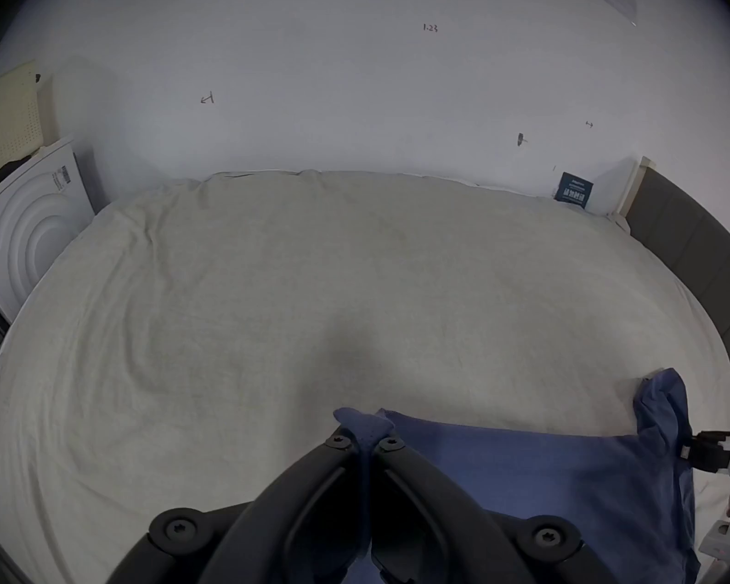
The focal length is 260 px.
<question>I want to know how far pixel (x=355, y=251) is from the camera. Use centimeters. A rough figure will do. Digits only.</question>
<answer>41</answer>
<question>How far does the camera sit from pixel (x=557, y=124)? Use centimeters. A rough figure will do. Digits only.</question>
<answer>60</answer>
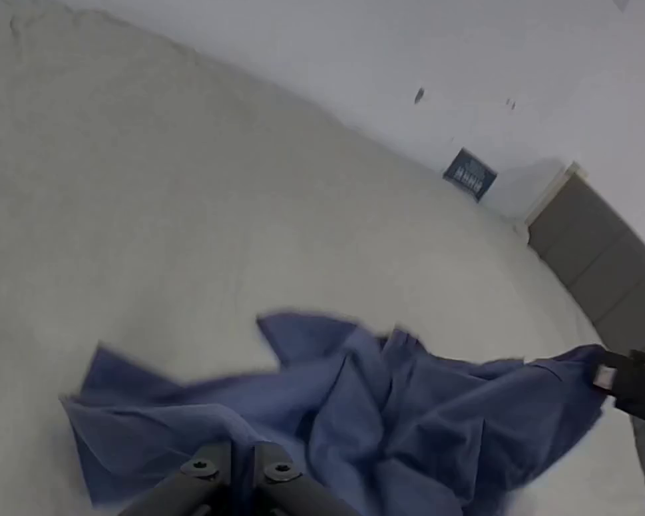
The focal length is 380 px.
<question>I want to know how far pixel (x=577, y=298) is from the camera. Use centimeters. A rough figure will do. Digits only.</question>
<answer>94</answer>
<question>How far does the camera sit from pixel (x=498, y=343)? Use centimeters. A rough figure will do. Digits only.</question>
<answer>56</answer>
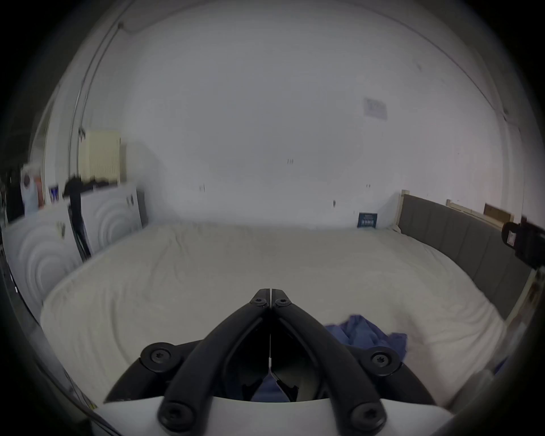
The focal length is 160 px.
<question>I want to know how far pixel (x=263, y=86) is from the camera. Use centimeters. A rough figure will do. Digits only.</question>
<answer>90</answer>
<question>How far does the camera sit from pixel (x=337, y=244)? Use centimeters. A rough figure will do. Digits only.</question>
<answer>86</answer>
